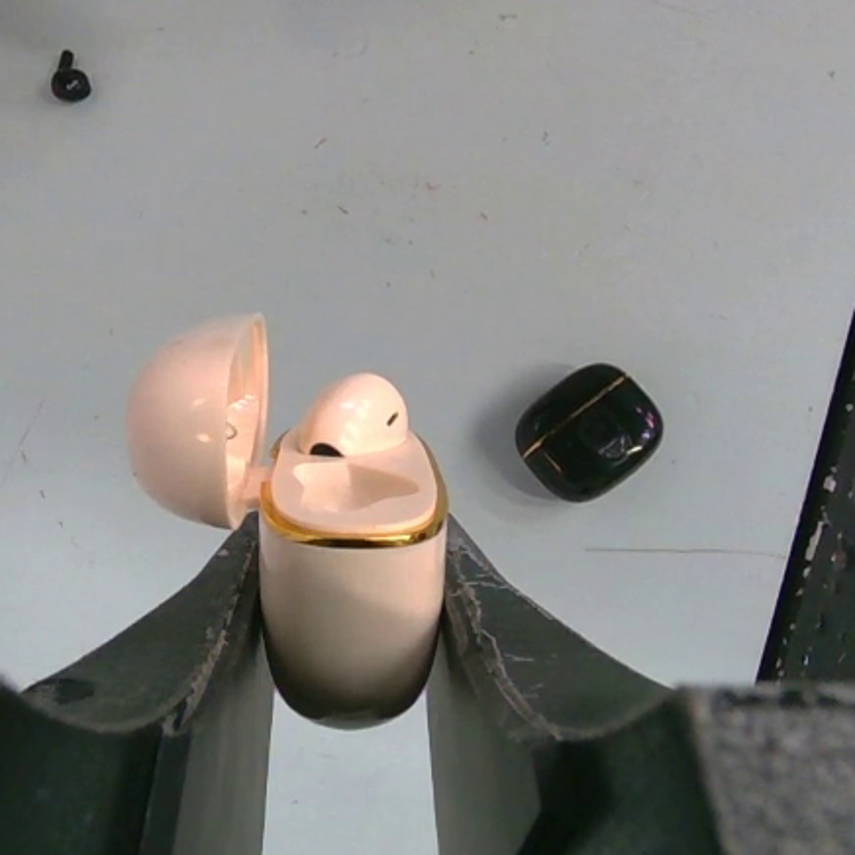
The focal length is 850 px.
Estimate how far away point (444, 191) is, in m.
0.377
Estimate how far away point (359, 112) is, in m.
0.393
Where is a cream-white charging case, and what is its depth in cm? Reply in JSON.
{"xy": [352, 510], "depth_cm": 9.7}
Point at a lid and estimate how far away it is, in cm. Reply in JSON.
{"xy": [197, 422], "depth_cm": 9.0}
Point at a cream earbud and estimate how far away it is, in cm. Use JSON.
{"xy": [352, 426], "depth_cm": 11.6}
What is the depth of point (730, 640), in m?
0.314
